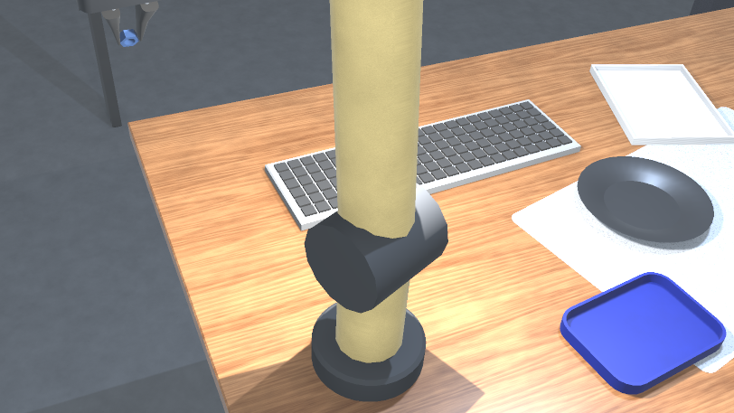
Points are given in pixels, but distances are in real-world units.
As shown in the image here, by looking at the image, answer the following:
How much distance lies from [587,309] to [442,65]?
0.55 metres

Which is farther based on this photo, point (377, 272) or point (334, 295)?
point (334, 295)

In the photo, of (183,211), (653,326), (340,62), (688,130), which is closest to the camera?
(340,62)

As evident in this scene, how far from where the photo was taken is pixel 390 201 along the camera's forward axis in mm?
654

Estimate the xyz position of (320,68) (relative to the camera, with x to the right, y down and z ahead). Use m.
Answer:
(-0.173, -0.514, 2.897)

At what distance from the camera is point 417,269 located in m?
0.71

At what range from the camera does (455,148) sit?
3.599 ft

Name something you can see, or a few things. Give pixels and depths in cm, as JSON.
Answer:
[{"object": "tray", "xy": [642, 332], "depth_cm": 87.8}, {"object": "plate", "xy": [645, 199], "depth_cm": 105.4}, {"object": "keyboard", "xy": [438, 160], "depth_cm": 107.5}]

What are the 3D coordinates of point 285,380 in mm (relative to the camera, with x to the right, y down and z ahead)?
(-85, 180, 806)

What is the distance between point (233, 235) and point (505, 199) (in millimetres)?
363

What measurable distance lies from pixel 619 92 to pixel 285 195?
0.59 m

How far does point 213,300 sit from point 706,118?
0.81m

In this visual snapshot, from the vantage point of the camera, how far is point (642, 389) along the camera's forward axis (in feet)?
2.67

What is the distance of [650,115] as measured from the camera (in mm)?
1211

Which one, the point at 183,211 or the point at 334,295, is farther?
the point at 183,211

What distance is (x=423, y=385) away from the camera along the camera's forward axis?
0.81 metres

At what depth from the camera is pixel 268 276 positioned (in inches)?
36.06

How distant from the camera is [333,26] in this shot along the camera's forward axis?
58.0 cm
